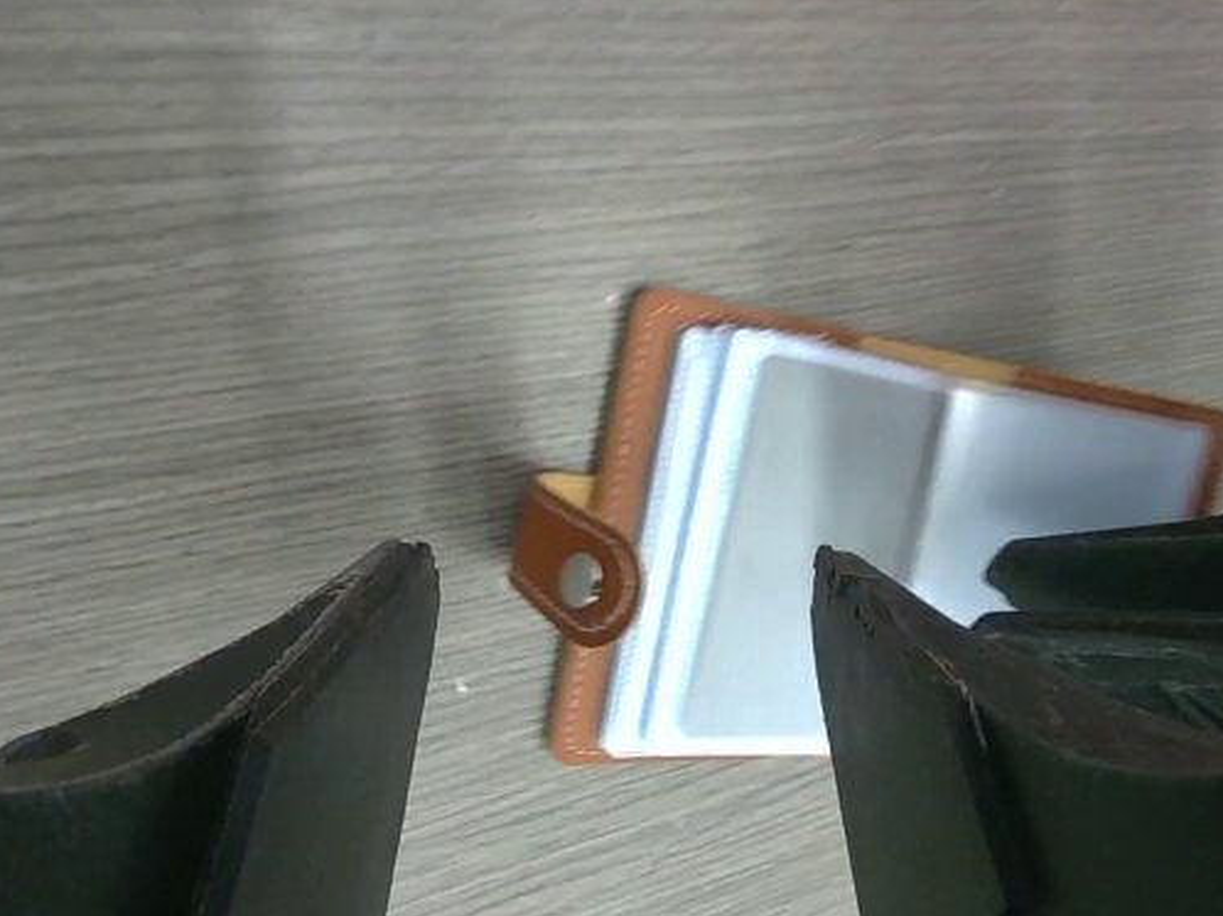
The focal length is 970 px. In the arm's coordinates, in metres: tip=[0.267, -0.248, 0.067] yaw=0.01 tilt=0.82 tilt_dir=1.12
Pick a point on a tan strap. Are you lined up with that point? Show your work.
Tan strap: pixel (573, 563)
Spot straight below the gripper: (551, 528)
Gap right in the picture ≈ 0.003 m
Gap up in the picture ≈ -0.006 m
Picture right, in the arm's axes = (cos(yaw), sin(yaw)) = (cos(0.01), sin(0.01)) = (1.000, 0.010)
Picture up, in the arm's axes = (-sin(yaw), cos(yaw)) = (-0.010, 1.000)
Move = gap right × picture right + gap up × picture up = 0.003 × (1.000, 0.010) + (-0.006) × (-0.010, 1.000) = (0.003, -0.006) m
Goal = tip + move = (0.267, -0.248) + (0.003, -0.006) = (0.270, -0.254) m
Distance to move = √(0.003² + (-0.006)²) = 0.007 m
Lined up (within 0.02 m)? 0.007 < 0.02, so yes
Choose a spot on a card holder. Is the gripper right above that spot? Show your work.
Card holder: pixel (720, 384)
Spot straight below the gripper: (551, 528)
Gap right in the picture ≈ 0.042 m
Gap up in the picture ≈ 0.024 m
Picture right, in the arm's axes = (cos(yaw), sin(yaw)) = (cos(0.01), sin(0.01)) = (1.000, 0.010)
Picture up, in the arm's axes = (-sin(yaw), cos(yaw)) = (-0.010, 1.000)
Move = gap right × picture right + gap up × picture up = 0.042 × (1.000, 0.010) + 0.024 × (-0.010, 1.000) = (0.042, 0.024) m
Goal = tip + move = (0.267, -0.248) + (0.042, 0.024) = (0.309, -0.224) m
Distance to move = √(0.042² + 0.024²) = 0.048 m
Lined up (within 0.02 m)? 0.048 ≥ 0.02, so no
